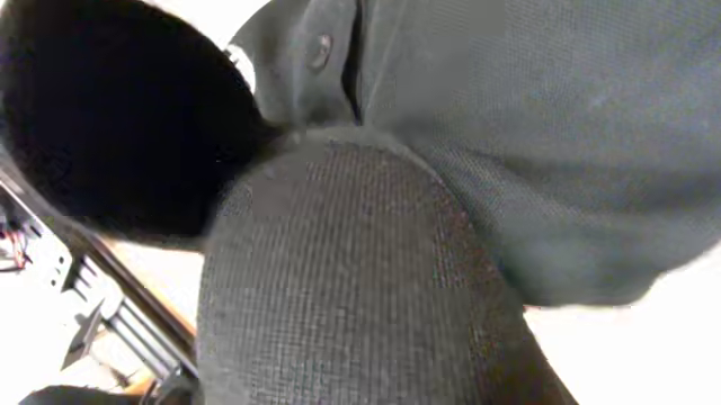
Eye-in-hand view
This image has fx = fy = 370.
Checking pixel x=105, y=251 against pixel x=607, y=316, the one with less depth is pixel x=607, y=316.
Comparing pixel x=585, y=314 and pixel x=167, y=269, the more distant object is pixel x=167, y=269.
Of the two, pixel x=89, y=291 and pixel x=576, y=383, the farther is pixel x=89, y=291.
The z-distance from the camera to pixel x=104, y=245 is 12.7 in.
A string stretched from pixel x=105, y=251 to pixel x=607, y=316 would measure 14.9 in.
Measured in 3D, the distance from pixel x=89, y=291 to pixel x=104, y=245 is 1.6 in.
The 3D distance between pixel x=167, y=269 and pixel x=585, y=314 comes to 12.1 in.
